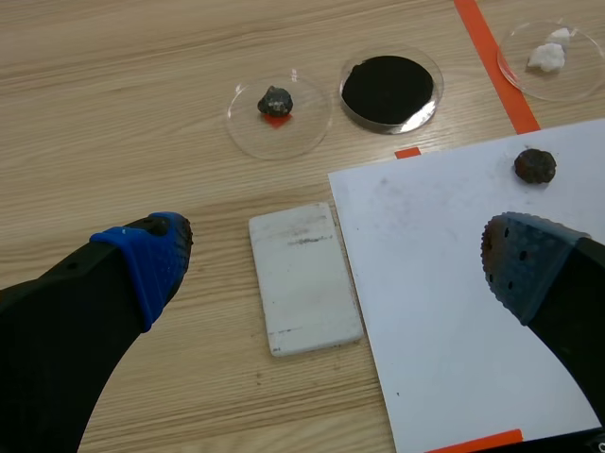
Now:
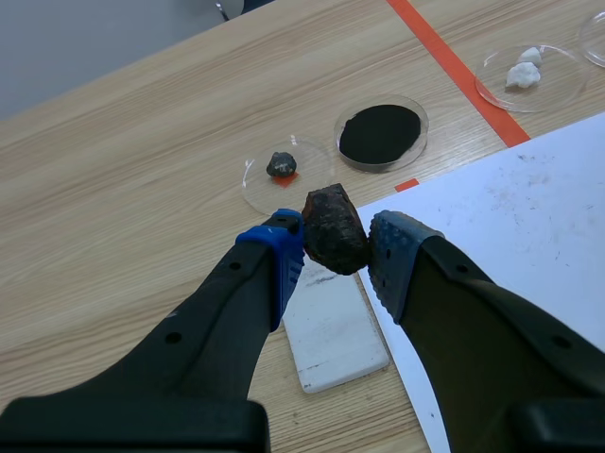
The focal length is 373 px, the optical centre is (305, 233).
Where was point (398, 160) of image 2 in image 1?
[403, 124]
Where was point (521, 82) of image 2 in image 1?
[544, 65]
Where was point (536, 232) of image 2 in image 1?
hidden
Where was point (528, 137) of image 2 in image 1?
[538, 127]
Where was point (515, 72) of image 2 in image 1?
[542, 52]
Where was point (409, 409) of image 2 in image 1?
[375, 383]
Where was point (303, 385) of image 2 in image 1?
[272, 348]
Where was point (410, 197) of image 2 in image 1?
[409, 167]
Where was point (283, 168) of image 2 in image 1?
[277, 106]
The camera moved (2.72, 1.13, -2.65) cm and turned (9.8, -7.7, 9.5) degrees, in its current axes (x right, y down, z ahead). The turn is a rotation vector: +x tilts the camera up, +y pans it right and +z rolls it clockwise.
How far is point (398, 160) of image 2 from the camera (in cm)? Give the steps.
Match in image 1: (403, 124)
Lens distortion: small
With the camera's turn undone = (403, 124) rotated by (-9.8, 7.7, -9.5) degrees = (439, 169)
Parallax in x = 439 - 398 = 41 px
Pixels from centre = 439 - 305 = 134 px
Depth = (focal length · move right - pixels from centre · move ahead) / parallax = (373 · 2.72 - 134 · (-2.65)) / 41 = (1014.56 - (-355.1)) / 41 = 1369.66 / 41 = 33.4 cm
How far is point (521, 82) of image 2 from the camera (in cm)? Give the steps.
Match in image 1: (544, 65)
Lens distortion: small
With the camera's turn undone = (544, 65) rotated by (-9.8, 7.7, -9.5) degrees = (573, 84)
Parallax in x = 573 - 521 = 52 px
Pixels from centre = 573 - 305 = 268 px
Depth = (focal length · move right - pixels from centre · move ahead) / parallax = (373 · 2.72 - 268 · (-2.65)) / 52 = (1014.56 - (-710.2)) / 52 = 1724.76 / 52 = 33.2 cm
